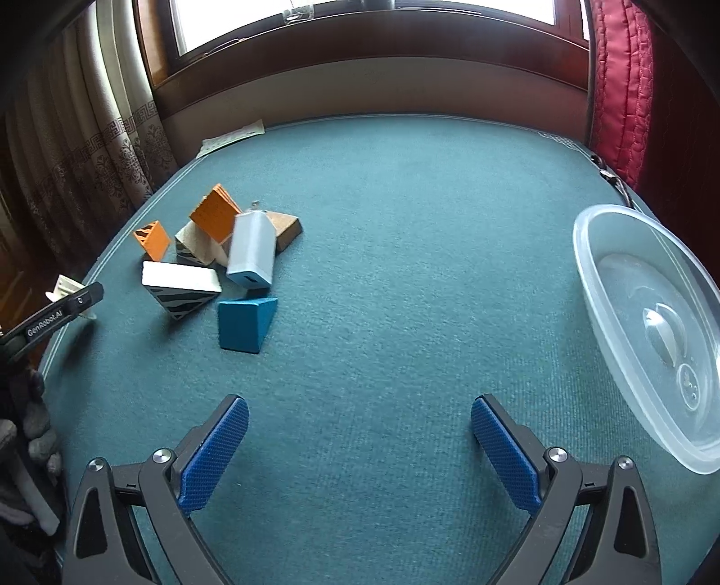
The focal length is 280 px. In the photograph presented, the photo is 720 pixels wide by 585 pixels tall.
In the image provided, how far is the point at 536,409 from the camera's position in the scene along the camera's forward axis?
0.368 feet

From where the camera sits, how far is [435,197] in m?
0.223

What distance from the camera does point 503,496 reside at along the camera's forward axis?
92mm

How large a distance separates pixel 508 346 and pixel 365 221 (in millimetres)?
140

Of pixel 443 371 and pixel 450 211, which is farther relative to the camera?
pixel 450 211

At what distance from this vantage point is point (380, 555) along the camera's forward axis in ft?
0.275

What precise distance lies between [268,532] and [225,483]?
33 mm

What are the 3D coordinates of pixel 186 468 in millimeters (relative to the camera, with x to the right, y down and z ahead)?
(-52, 45, 62)

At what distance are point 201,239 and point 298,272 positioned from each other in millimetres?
101

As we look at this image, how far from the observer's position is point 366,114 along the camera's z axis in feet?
1.393

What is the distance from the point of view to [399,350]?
141 millimetres

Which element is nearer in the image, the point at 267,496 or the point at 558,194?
the point at 267,496

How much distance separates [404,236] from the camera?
19.4 cm

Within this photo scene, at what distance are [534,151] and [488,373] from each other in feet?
1.203

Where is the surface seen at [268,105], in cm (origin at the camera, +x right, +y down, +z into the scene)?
(-20.8, -47.4, 46.4)

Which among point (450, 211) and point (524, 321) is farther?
point (450, 211)

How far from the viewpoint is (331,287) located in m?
0.172

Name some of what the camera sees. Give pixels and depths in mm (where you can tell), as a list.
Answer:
- white charger (252, 252): 155 mm
- clear plastic bowl (603, 279)
- green table cover (405, 203): 220 mm
